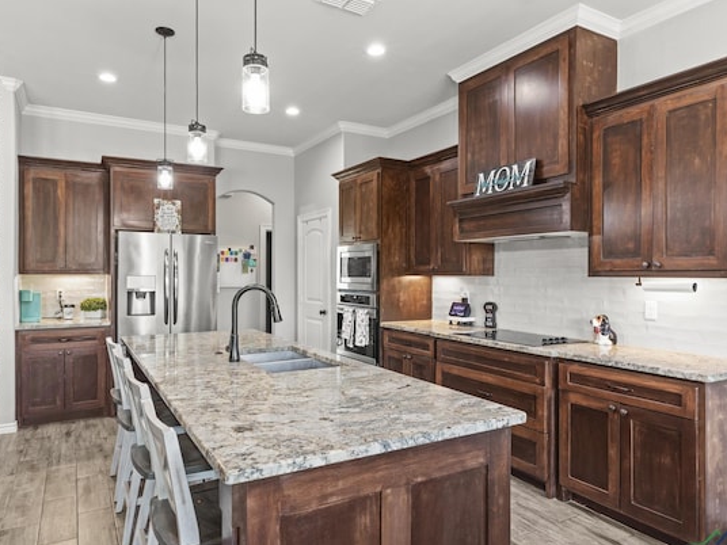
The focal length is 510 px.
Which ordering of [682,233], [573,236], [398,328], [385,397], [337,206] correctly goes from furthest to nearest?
[337,206]
[398,328]
[573,236]
[682,233]
[385,397]

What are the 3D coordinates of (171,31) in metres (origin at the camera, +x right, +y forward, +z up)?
(-1.29, 3.38, 1.61)

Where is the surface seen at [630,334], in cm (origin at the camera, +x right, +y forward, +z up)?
(167, 328, -39)

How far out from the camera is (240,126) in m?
5.54

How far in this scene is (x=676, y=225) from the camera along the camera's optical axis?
2.77 metres

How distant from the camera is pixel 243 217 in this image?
8.21 meters

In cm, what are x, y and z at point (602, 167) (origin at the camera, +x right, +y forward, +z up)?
(143, 313, 63)

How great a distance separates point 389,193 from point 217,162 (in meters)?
2.46

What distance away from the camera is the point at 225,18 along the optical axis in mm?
3230

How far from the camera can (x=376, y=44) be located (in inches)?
142

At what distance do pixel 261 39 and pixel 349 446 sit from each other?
3073 mm

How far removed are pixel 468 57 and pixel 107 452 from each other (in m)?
4.03

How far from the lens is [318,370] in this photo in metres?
2.38

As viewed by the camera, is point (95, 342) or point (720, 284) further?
point (95, 342)

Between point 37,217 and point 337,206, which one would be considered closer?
point 37,217

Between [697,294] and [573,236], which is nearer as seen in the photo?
[697,294]

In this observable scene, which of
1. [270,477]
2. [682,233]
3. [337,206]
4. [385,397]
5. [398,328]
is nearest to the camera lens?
[270,477]

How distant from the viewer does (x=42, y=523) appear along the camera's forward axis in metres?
2.71

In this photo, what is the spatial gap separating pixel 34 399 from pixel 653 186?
5.02 m

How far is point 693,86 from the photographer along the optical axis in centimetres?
271

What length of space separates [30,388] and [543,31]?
4.96 m

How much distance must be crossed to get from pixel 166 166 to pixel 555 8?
2.69 m

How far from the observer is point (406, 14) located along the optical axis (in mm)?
3208
